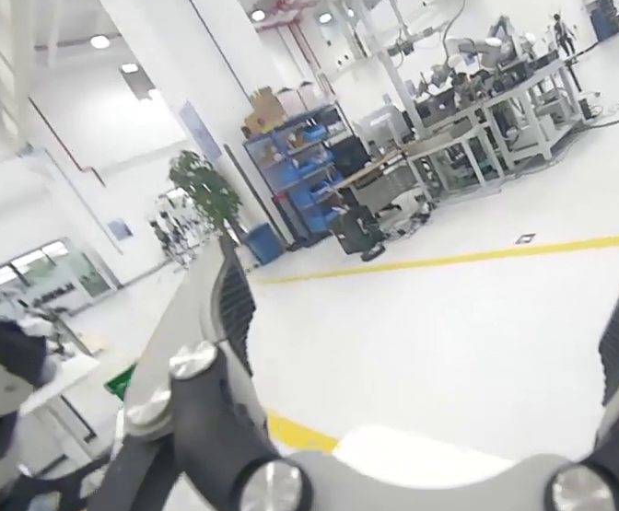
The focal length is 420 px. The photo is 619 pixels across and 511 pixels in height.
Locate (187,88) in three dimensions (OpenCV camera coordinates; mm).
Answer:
(-1309, -1938, 5096)

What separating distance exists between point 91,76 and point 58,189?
5.951 ft

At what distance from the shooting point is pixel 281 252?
5794mm

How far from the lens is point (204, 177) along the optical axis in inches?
228.79

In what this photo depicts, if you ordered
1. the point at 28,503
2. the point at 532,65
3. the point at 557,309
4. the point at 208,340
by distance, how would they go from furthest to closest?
the point at 532,65, the point at 557,309, the point at 28,503, the point at 208,340

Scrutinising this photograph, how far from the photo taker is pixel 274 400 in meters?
2.530

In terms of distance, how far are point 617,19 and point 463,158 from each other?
4299 millimetres

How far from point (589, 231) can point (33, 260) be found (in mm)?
7333

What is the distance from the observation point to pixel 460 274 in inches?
100.57

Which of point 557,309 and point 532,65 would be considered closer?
point 557,309

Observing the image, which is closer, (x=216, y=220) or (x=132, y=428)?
(x=132, y=428)

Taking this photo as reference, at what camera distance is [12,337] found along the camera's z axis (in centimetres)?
29.5

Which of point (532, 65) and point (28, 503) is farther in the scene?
point (532, 65)

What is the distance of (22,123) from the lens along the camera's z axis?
24.379 ft

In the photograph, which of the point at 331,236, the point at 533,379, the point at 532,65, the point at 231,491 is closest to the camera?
the point at 231,491

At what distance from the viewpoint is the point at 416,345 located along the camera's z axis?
2139mm

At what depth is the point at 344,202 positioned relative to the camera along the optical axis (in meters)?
4.414

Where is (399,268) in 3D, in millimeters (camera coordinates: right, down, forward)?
(732, 94, 3246)

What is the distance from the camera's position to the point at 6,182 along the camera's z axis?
742.6 cm

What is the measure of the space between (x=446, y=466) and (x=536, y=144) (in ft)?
12.388

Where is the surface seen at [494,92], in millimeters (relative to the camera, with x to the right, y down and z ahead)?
(1782, -1602, 3566)

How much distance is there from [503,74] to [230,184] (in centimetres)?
368.4

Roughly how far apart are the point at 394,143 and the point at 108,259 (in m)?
5.166
